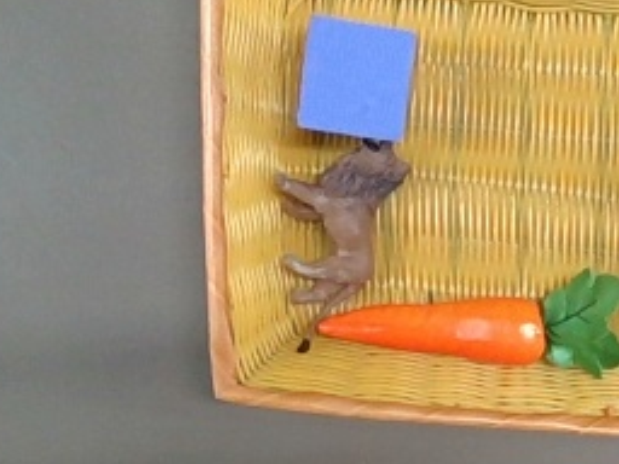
(1) From the spot at pixel (131, 286), how far is the spot at pixel (617, 259)? Give it in cm.
Solution: 31.1
(2) Depth reading at the spot at pixel (131, 286)? Give it in cm.
Solution: 62.6
(3) Distance between the spot at pixel (83, 455) and the spot at pixel (245, 291) please
Give it in cm.
Solution: 16.9
(4) what is distance of the spot at pixel (366, 204) to the camera
Give it in cm.
Solution: 57.7
(5) What's the camera's distance to the spot at pixel (83, 455)? Give it in cm.
Solution: 63.1
